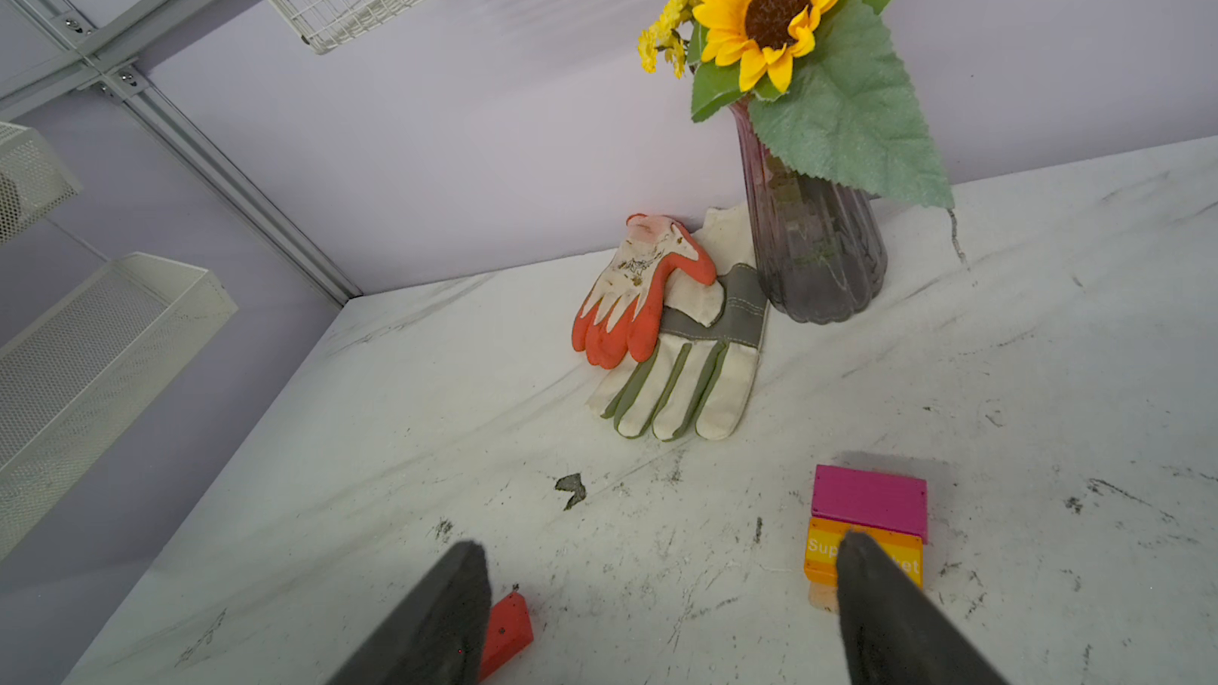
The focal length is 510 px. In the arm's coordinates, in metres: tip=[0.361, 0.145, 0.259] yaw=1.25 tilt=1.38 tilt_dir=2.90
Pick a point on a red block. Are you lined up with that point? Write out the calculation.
Red block: at (507, 630)
Where the gripper would land, going straight down: below the image
Gap right in the image: about -0.200 m
Gap up in the image: about 0.082 m
Image right, in the arm's axes = (cos(yaw), sin(yaw)) = (cos(1.25), sin(1.25)) = (0.315, 0.949)
Image up, in the arm's axes = (-sin(yaw), cos(yaw)) = (-0.949, 0.315)
Move = gap right * image right + gap up * image up = -0.200 * (0.315, 0.949) + 0.082 * (-0.949, 0.315) = (-0.141, -0.164) m
Target = tip + move = (0.361, 0.145) + (-0.141, -0.164) = (0.220, -0.019) m
Distance to move = sqrt((-0.141)^2 + (-0.164)^2) = 0.216 m
Lined up (within 0.02 m)? 0.216 >= 0.02, so no
